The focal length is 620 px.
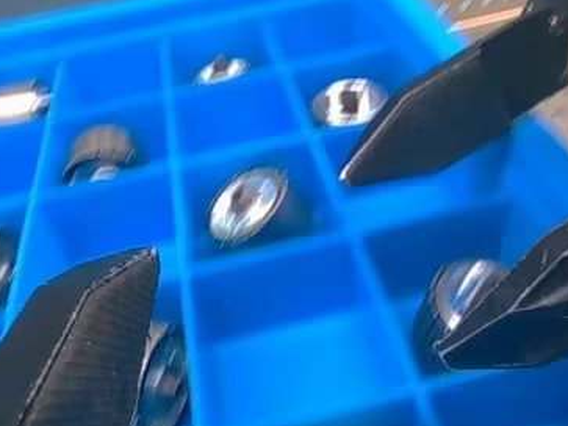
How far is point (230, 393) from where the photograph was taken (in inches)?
7.14

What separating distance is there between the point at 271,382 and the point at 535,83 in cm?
11.8

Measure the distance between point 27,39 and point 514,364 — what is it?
25.2 cm

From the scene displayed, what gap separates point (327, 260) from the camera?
0.609ft

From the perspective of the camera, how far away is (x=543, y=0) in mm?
172

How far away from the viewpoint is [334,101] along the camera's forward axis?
0.812 feet

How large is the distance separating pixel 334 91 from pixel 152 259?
0.165m

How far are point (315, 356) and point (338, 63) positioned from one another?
4.98 inches

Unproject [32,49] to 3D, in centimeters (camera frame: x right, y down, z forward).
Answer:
(-11.5, -7.5, 28.5)

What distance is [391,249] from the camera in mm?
188

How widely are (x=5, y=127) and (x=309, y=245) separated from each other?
14.2cm

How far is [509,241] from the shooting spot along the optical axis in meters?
0.190

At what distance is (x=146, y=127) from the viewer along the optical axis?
255 millimetres

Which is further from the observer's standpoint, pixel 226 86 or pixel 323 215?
pixel 226 86

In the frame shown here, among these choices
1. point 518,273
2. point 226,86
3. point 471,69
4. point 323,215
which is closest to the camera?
point 518,273

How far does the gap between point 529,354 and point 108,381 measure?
0.083 meters

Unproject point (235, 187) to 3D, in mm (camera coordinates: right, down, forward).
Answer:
(-17, -9, 215)

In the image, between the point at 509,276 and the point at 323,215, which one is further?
the point at 323,215

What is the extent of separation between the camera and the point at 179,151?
9.24 inches

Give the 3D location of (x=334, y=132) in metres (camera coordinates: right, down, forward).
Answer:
(0.018, -0.029, 0.221)

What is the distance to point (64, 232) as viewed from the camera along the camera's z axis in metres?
0.217

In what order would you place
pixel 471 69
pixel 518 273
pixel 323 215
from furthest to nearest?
1. pixel 323 215
2. pixel 471 69
3. pixel 518 273

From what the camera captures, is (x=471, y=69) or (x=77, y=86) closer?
(x=471, y=69)
